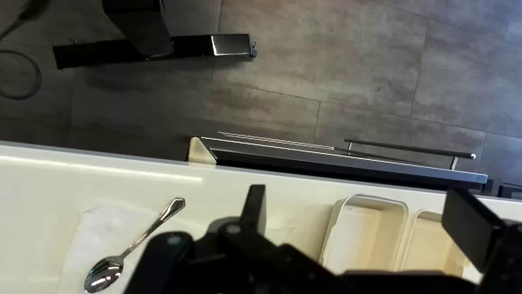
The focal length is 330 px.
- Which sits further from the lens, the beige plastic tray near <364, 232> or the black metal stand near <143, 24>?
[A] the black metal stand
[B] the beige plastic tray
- A
